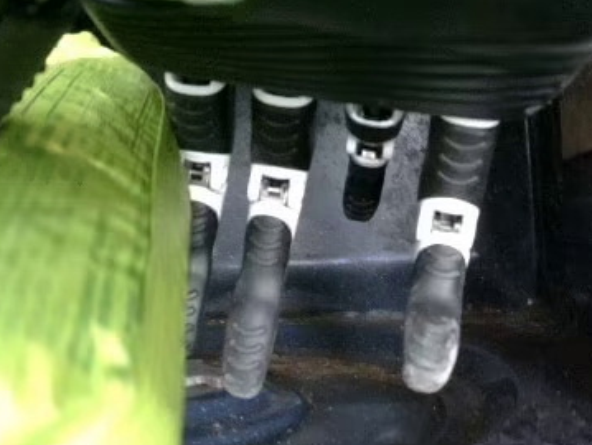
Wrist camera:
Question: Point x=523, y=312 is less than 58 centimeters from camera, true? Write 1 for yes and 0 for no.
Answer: 1

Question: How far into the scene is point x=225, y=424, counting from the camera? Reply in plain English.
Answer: Close to 18.5 centimeters.

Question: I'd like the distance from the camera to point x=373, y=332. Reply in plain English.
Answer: Point x=373, y=332 sits about 29.4 centimeters away.

